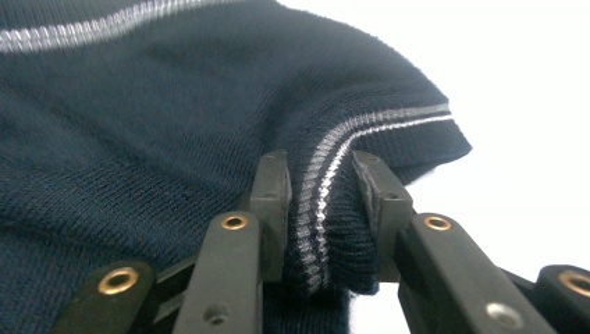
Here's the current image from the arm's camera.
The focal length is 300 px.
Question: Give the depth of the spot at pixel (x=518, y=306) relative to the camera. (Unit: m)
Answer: Looks like 0.049 m.

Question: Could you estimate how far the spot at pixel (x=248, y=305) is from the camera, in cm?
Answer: I'd say 5.1 cm.

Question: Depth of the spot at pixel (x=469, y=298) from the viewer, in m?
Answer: The depth is 0.052 m.

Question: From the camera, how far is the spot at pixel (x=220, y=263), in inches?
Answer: Close to 2.4 in.

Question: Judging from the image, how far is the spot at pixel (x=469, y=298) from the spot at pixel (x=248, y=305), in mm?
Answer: My estimate is 38 mm.

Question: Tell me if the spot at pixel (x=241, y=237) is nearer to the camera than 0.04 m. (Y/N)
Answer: N

